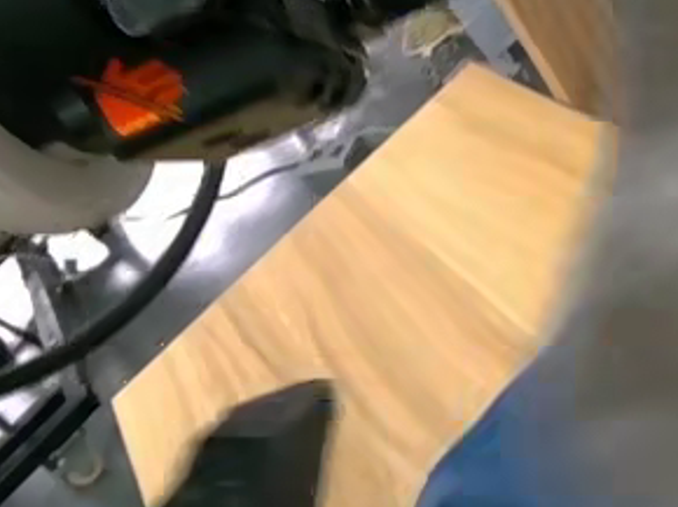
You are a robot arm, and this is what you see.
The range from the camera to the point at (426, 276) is four hundred forty-three millimetres.
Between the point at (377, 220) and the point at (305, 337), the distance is seventy-eight millimetres.
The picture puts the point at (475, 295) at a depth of four hundred thirteen millimetres.
